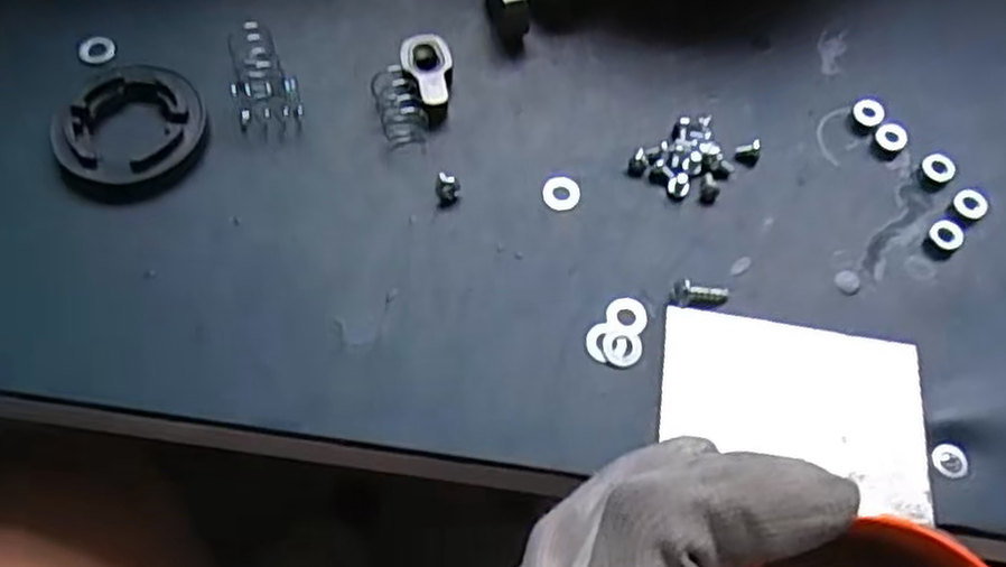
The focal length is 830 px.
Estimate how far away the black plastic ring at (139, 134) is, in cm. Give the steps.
Edge pixels: (50, 134), (207, 134)
Physical size ≈ 5.1 cm
Apparent size = 207 - 50 = 157 px
Depth = focal length · physical size / apparent size = 830 · 5.1 / 157 = 27.0 cm
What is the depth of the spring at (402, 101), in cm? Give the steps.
Edge pixels: (389, 65), (413, 143)
Physical size ≈ 2.7 cm
Apparent size = √((413 - 389)² + (143 - 65)²) = 82 px
Depth = focal length · physical size / apparent size = 830 · 2.7 / 82 = 27.3 cm
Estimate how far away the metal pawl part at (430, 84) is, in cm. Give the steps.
Edge pixels: (404, 39), (444, 120)
Physical size ≈ 3.1 cm
Apparent size = √((444 - 404)² + (120 - 39)²) = 90 px
Depth = focal length · physical size / apparent size = 830 · 3.1 / 90 = 28.6 cm
